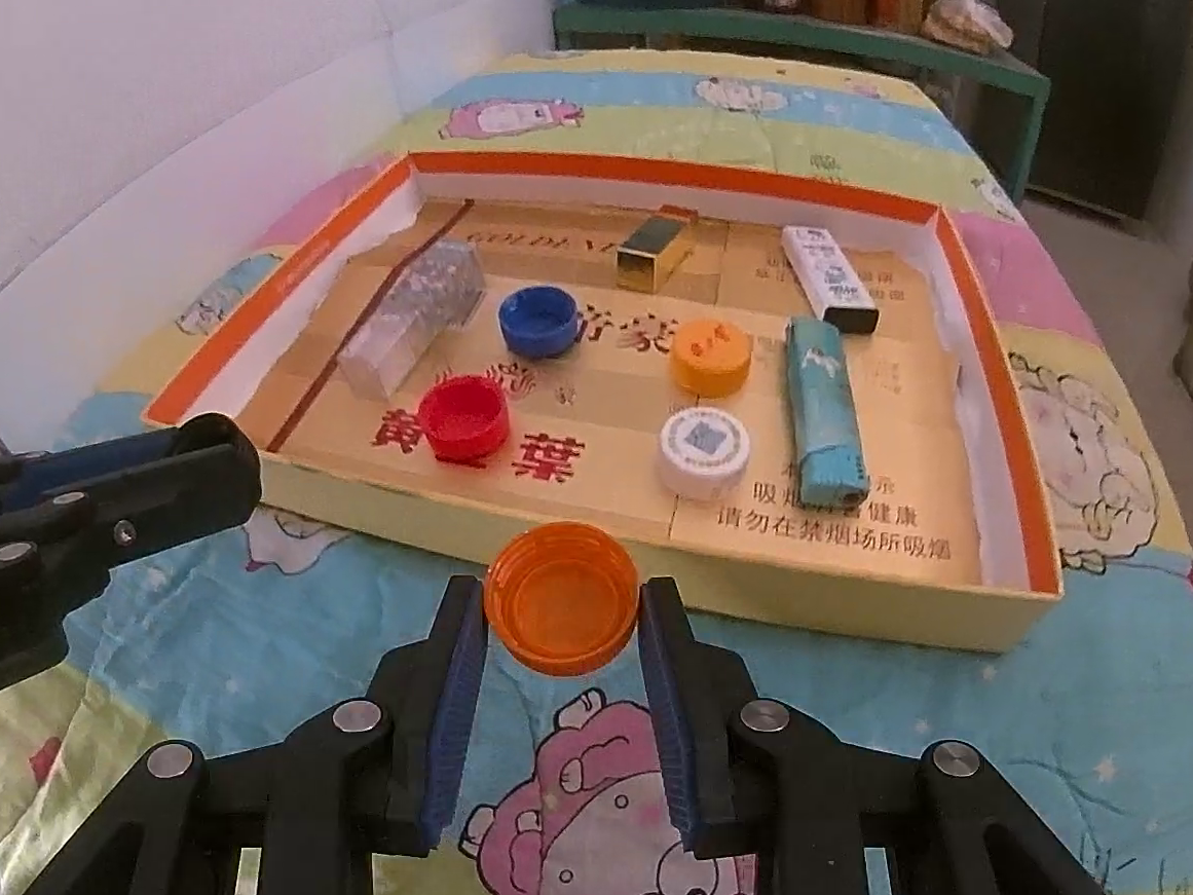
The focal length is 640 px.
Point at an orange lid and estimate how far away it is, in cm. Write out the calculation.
Location: (564, 582)
Endpoints: (561, 522), (561, 675)
Span in the image = 675 - 522 = 153 px
True span: about 3.0 cm
Distance = focal length * true span / span in the image = 640 * 3.0 / 153 = 12.5 cm
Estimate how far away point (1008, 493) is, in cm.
16.7
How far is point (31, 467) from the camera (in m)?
0.115
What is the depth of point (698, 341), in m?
0.224
